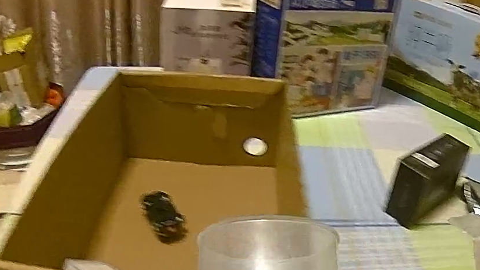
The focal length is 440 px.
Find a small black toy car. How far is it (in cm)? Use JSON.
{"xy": [167, 223], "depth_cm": 45.4}
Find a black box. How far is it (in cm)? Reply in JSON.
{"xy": [426, 176], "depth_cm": 47.6}
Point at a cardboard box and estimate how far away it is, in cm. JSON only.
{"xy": [455, 60], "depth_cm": 73.7}
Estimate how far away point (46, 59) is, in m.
1.576
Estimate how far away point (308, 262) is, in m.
0.138
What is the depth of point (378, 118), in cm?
75.2
